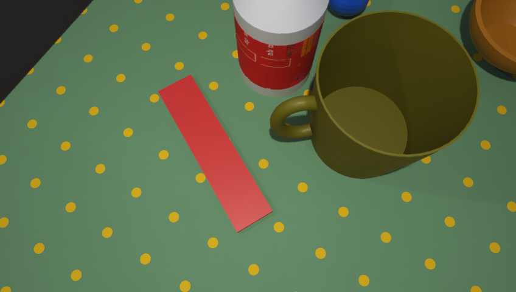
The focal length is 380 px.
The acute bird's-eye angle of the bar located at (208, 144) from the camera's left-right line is 59 deg.
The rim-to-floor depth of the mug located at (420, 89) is 0.091 metres.
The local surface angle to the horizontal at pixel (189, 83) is 0 deg.
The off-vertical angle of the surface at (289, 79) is 0 deg.
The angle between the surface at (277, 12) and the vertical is 35 deg.
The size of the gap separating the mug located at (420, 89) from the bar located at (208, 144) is 0.039 metres.
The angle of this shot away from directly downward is 17 deg.
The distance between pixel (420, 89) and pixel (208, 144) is 0.171 metres.
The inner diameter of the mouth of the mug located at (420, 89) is 0.095 metres.
